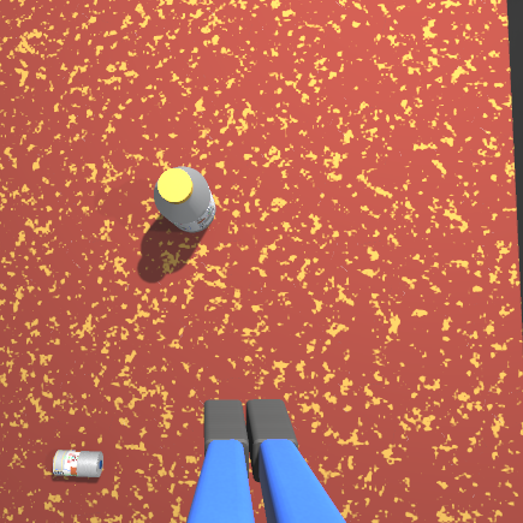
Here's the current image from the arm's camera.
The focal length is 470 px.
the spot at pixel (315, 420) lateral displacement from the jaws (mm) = right: 115
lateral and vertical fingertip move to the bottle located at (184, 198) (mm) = left: 26, up: 31
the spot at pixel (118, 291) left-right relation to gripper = left
